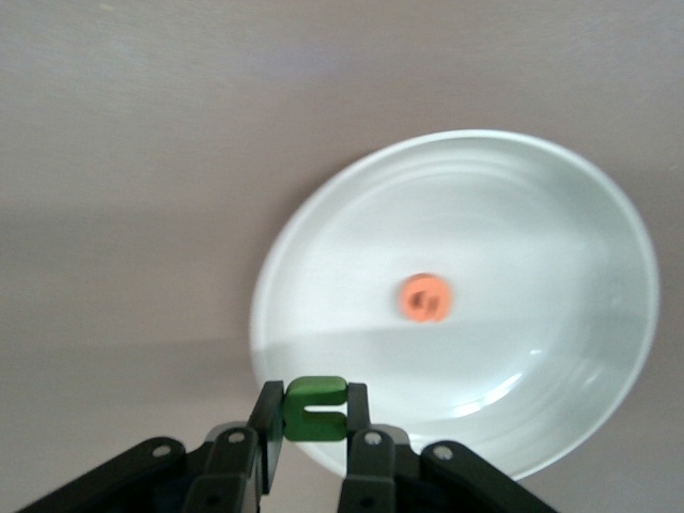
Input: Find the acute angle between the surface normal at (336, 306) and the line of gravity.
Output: 6°
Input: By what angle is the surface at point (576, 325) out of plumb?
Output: 72°
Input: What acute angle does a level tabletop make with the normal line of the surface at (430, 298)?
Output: 88°
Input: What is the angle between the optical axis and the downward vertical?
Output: 17°
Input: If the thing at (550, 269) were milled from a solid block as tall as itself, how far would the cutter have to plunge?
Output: 2 cm
